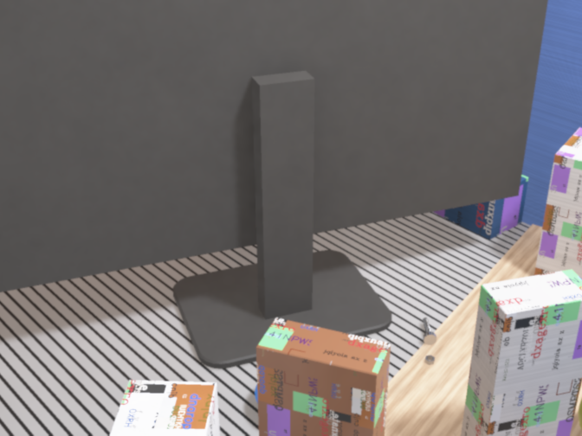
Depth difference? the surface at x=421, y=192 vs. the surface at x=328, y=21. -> 135 millimetres.
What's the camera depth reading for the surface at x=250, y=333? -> 862 millimetres.
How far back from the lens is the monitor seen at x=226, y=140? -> 796 millimetres.
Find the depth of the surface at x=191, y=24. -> 731 millimetres.
